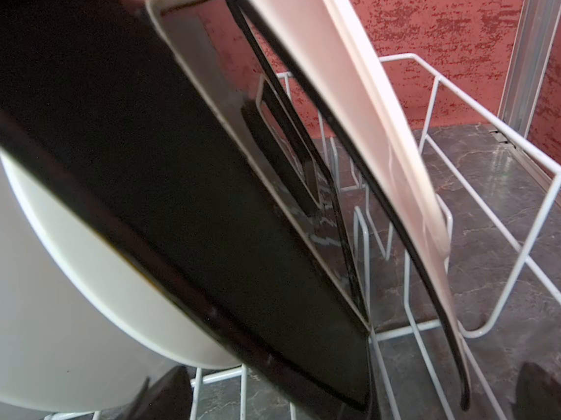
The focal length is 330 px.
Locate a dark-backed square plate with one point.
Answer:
[188,217]

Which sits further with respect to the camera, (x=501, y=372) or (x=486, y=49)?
(x=486, y=49)

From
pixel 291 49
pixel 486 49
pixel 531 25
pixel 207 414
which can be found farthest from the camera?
pixel 486 49

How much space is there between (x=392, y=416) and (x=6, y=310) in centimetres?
17.9

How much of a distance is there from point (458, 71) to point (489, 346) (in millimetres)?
350

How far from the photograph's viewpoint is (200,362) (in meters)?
0.154

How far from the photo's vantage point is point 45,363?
0.478 ft

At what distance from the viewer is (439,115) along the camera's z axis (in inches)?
17.51

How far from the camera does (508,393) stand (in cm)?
17.3

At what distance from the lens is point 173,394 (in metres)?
0.098

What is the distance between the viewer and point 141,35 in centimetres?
8.1

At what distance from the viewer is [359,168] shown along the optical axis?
66 mm

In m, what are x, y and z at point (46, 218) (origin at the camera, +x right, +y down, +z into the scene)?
(-0.073, 0.002, 0.124)

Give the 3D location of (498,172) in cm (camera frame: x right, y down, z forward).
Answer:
(23.8, -3.8, 32.1)

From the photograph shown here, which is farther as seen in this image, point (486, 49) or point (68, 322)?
point (486, 49)

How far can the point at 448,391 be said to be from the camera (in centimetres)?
18.1

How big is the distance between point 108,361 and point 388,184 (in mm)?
148

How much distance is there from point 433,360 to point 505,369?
4.4 cm
